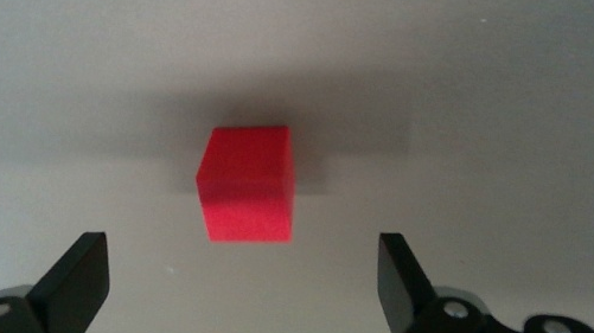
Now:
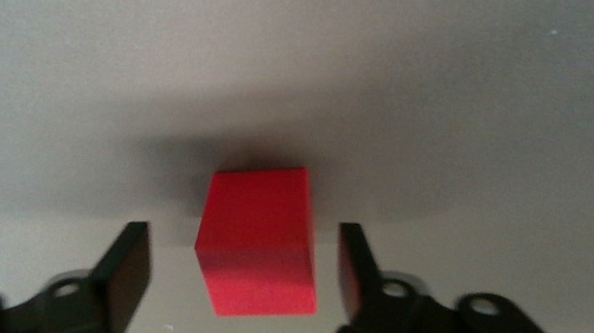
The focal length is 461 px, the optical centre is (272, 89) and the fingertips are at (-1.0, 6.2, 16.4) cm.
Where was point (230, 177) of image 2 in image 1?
[227, 131]
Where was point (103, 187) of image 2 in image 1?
[115, 135]
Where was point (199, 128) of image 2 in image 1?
[201, 89]
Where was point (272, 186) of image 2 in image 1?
[260, 136]
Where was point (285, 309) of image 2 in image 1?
[267, 237]
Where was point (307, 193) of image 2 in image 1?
[290, 145]
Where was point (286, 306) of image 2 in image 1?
[268, 234]
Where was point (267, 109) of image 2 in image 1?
[259, 75]
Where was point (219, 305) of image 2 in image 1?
[213, 231]
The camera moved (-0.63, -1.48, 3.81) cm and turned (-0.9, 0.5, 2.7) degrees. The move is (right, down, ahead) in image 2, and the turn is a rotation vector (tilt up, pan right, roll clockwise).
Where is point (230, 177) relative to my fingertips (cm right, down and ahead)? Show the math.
Same point in image 1: (227, 131)
Lens distortion: small
With the camera's turn undone = (227, 131) rotated by (0.9, -0.5, -2.7) degrees = (225, 126)
Shift in y = 126 - 177 = -51 px
Pixels from centre = 126 - 89 = 37 px
Depth = (focal length * move down - pixels from centre * move ahead) / shift = (461 * (-1.48) - 37 * 3.81) / (-51) = (-682.28 - 140.97) / (-51) = -823.25 / (-51) = 16.1 cm
Right of the camera = (x - centre x) * depth / focal length = (230 - 272) * 16.1 / 461 = -1.5 cm
Down from the camera = (y - centre y) * depth / focal length = (177 - 89) * 16.1 / 461 = 3.1 cm
Offset = (right, down, depth) - fingertips = (-1.5, 3.1, 16.1) - (-1.0, 6.2, 16.4) = (-0.5, -3.1, -0.3) cm
Between the fingers? no
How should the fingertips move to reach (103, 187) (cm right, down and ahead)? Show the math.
Same point in image 1: (115, 135)
Lens distortion: small
With the camera's turn undone = (115, 135) rotated by (0.9, -0.5, -2.7) degrees = (113, 135)
Shift in y = 135 - 187 = -52 px
Pixels from centre = 135 - 89 = 46 px
Depth = (focal length * move down - pixels from centre * move ahead) / shift = (461 * (-1.48) - 46 * 3.81) / (-52) = (-682.28 - 175.26) / (-52) = -857.54 / (-52) = 16.5 cm
Right of the camera = (x - centre x) * depth / focal length = (103 - 272) * 16.5 / 461 = -6.0 cm
Down from the camera = (y - centre y) * depth / focal length = (187 - 89) * 16.5 / 461 = 3.5 cm
Offset = (right, down, depth) - fingertips = (-6.0, 3.5, 16.5) - (-1.0, 6.2, 16.4) = (-5.0, -2.7, 0.1) cm
Between the fingers? no
